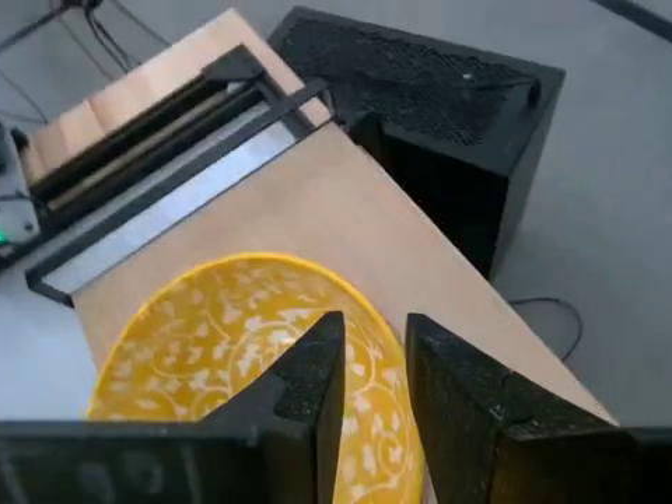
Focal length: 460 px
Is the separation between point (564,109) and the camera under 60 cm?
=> No
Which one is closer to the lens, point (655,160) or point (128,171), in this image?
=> Point (128,171)
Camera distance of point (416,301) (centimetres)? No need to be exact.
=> Roughly 22 cm
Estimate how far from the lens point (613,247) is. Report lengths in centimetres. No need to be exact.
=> Roughly 122 cm
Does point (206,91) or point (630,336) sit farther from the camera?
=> Point (630,336)
